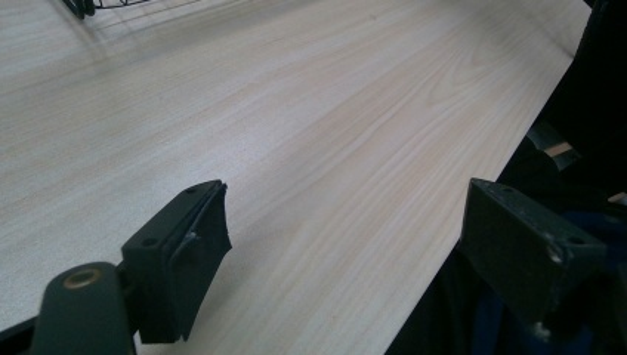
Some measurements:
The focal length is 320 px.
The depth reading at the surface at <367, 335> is 14.4 centimetres.
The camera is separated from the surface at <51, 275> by 11.1 centimetres.
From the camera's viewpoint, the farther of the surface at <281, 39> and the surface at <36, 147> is the surface at <281, 39>.
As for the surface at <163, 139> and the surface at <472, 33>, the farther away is the surface at <472, 33>.
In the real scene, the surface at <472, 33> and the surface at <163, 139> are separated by 28.9 centimetres, point to point.
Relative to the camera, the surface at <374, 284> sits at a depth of 15.5 centimetres.
